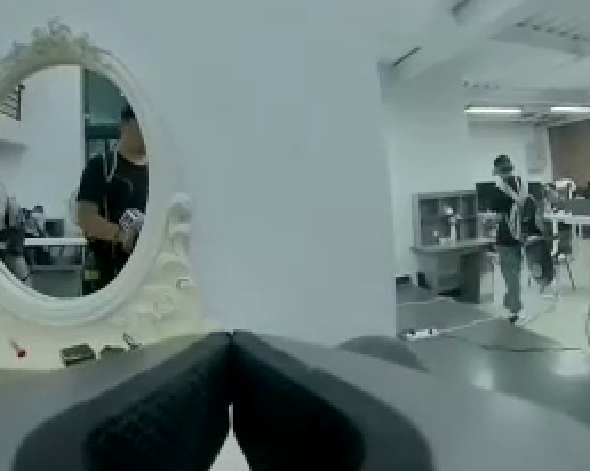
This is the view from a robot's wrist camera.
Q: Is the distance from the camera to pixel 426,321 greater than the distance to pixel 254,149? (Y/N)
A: Y.
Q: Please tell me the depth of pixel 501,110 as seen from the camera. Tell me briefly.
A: 4.581 m.
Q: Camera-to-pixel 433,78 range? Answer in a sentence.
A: I'd estimate 4.108 m.
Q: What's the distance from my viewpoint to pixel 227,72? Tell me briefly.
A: Depth: 0.735 m.
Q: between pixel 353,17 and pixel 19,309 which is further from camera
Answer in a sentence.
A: I'd go with pixel 353,17.
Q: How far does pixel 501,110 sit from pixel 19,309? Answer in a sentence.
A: I get 5.724 m.
